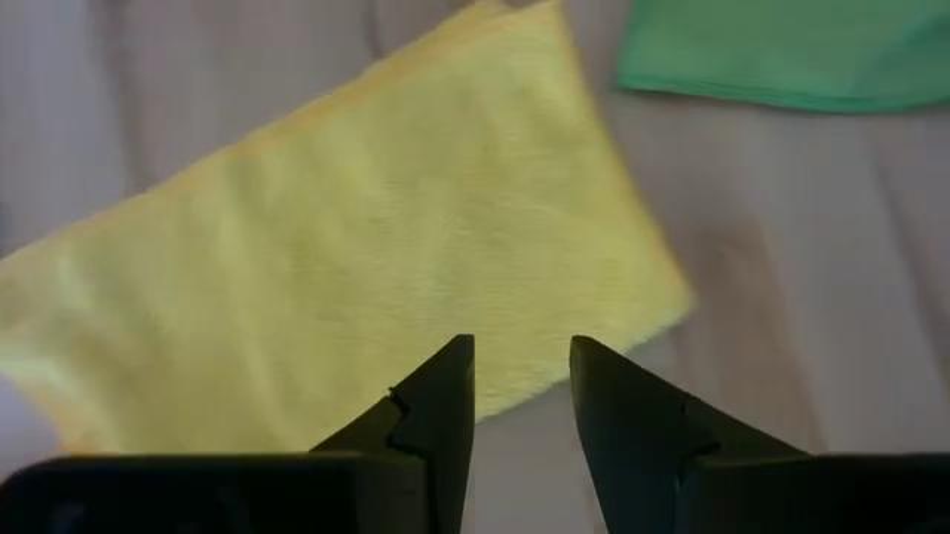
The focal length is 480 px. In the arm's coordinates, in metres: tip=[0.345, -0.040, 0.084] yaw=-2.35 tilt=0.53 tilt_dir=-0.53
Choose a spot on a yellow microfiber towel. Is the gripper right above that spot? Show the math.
Yellow microfiber towel: pixel (417, 215)
Where the gripper would land: (535, 353)
Error right in the picture ≈ -0.046 m
Error up in the picture ≈ 0.055 m
Picture right, in the arm's axes = (cos(yaw), sin(yaw)) = (cos(-2.35), sin(-2.35)) = (-0.703, -0.711)
Picture up, in the arm's axes = (-sin(yaw), cos(yaw)) = (0.711, -0.703)
Move = error right × picture right + error up × picture up = -0.046 × (-0.703, -0.711) + 0.055 × (0.711, -0.703) = (0.071, -0.006) m
Target = tip + move = (0.345, -0.040) + (0.071, -0.006) = (0.416, -0.046) m
Distance to move = √(0.071² + (-0.006)²) = 0.071 m
Lined up (within 0.02 m)? 0.071 ≥ 0.02, so no
